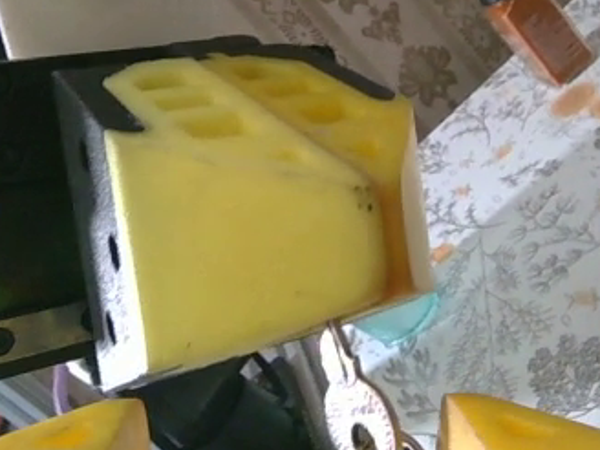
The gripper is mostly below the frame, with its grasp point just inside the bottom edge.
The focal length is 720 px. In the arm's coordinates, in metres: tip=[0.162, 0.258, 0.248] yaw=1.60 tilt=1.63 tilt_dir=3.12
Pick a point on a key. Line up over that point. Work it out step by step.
Key: pixel (350, 410)
Going straight down, the gripper lands at: (294, 430)
Gap right in the image ≈ 0.003 m
Gap up in the image ≈ 0.008 m
Image right, in the arm's axes = (cos(yaw), sin(yaw)) = (cos(1.60), sin(1.60)) = (-0.029, 1.000)
Image up, in the arm's axes = (-sin(yaw), cos(yaw)) = (-1.000, -0.029)
Move = gap right × image right + gap up × image up = 0.003 × (-0.029, 1.000) + 0.008 × (-1.000, -0.029) = (-0.008, 0.003) m
New position = tip + move = (0.162, 0.258) + (-0.008, 0.003) = (0.154, 0.261) m
Length of the move = √((-0.008)² + 0.003²) = 0.009 m
Lined up before moving (within 0.02 m)? 0.009 < 0.02, so yes
